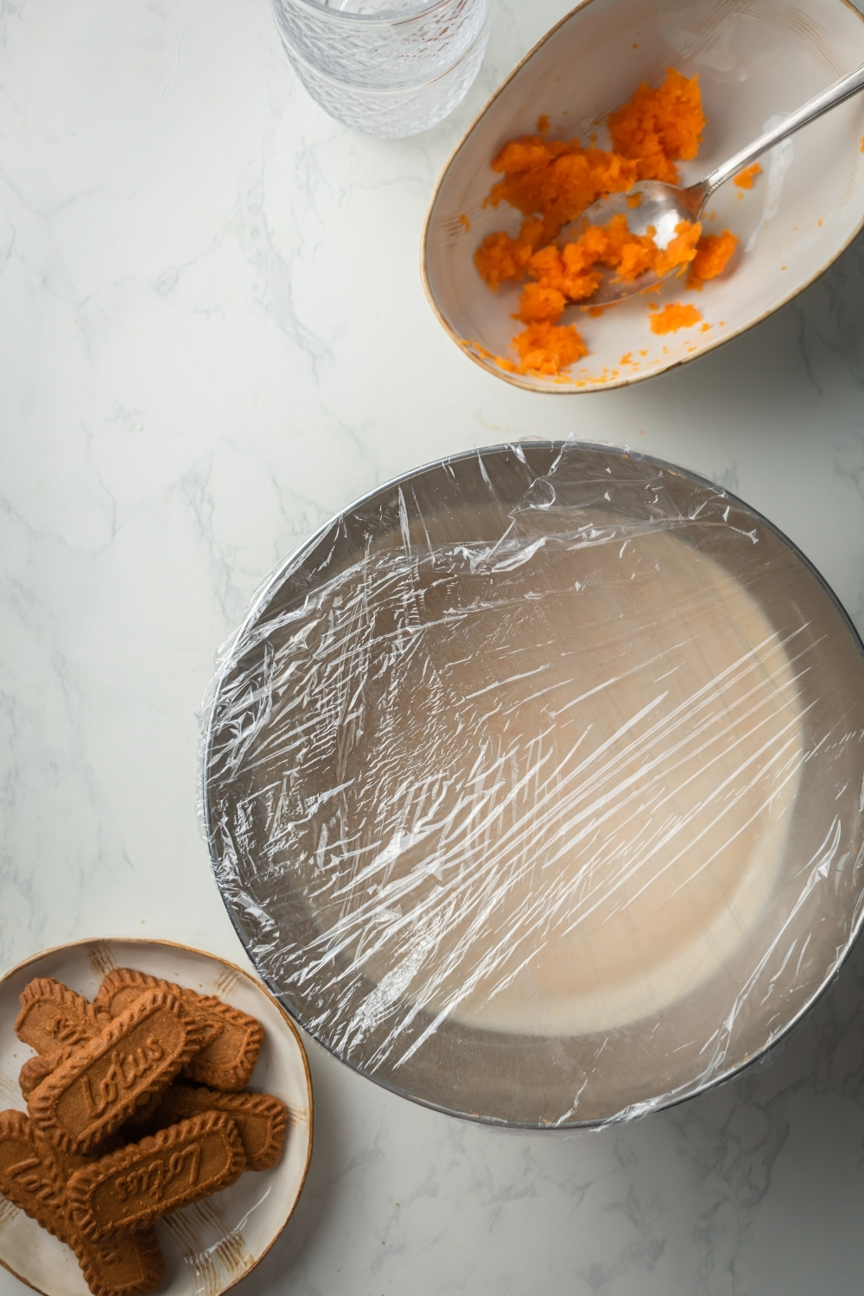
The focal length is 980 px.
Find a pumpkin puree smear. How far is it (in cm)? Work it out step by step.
Location: (599, 246)
Edges: (500, 363), (695, 78)
Apparent span = √((695 − 500)² + (363 − 78)²) = 345 px
Physical span ≈ 11.0 cm
Depth = focal length × physical span ÷ apparent span = 980 × 11.0 ÷ 345 = 31.2 cm
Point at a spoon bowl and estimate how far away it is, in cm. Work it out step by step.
Location: (641, 219)
Edges: (570, 305), (695, 184)
Apparent span = √((695 − 570)² + (305 − 184)²) = 174 px
Physical span ≈ 5.4 cm
Depth = focal length × physical span ÷ apparent span = 980 × 5.4 ÷ 174 = 30.4 cm
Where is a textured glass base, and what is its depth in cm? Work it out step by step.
Location: (397, 100)
Edges: (316, 100), (472, 82)
Apparent span = √((472 − 316)² + (100 − 82)²) = 157 px
Physical span ≈ 5.0 cm
Depth = focal length × physical span ÷ apparent span = 980 × 5.0 ÷ 157 = 31.2 cm
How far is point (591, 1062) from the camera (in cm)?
26.1
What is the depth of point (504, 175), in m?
0.308
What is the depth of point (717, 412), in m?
0.328
